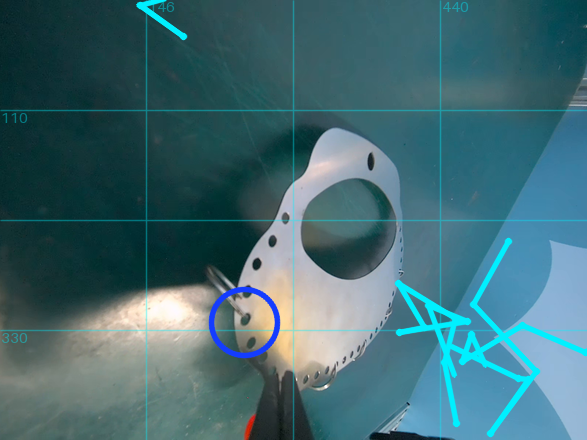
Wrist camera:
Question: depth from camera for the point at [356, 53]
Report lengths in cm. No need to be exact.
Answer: ~12 cm

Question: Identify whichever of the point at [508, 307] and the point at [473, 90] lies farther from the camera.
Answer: the point at [508, 307]

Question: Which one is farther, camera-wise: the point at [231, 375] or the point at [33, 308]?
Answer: the point at [231, 375]

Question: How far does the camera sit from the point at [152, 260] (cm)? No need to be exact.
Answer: ~8 cm

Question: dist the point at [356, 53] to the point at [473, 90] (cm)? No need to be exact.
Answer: ~14 cm

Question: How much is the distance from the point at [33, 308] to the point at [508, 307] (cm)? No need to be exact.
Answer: ~70 cm

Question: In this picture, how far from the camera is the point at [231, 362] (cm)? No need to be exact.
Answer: ~13 cm

